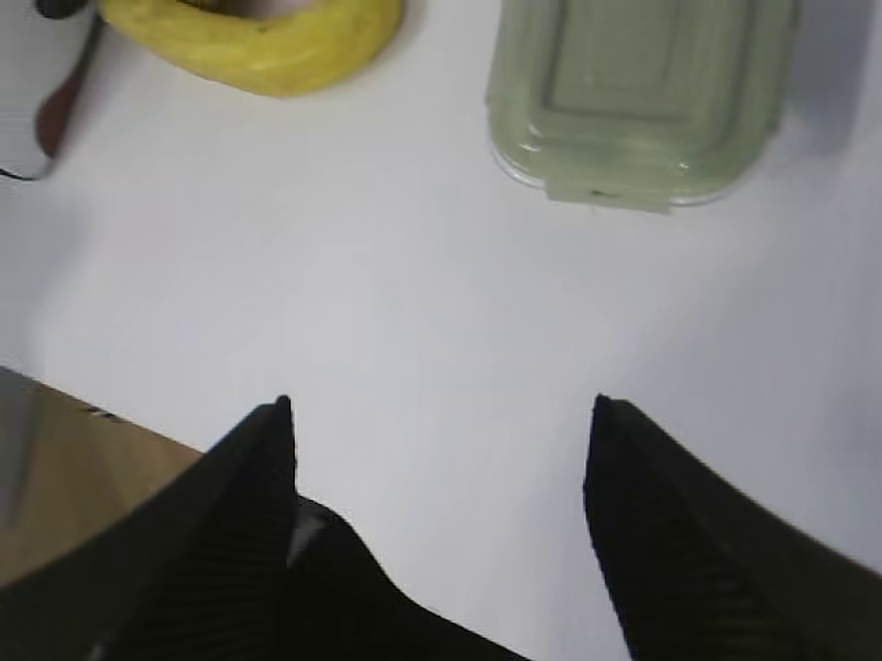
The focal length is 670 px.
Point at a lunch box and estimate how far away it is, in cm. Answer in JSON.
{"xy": [641, 90], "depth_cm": 24.3}
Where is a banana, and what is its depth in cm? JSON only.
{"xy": [262, 42], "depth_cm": 32.8}
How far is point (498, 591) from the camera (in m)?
0.307
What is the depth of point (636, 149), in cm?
24.2
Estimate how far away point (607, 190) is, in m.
0.249
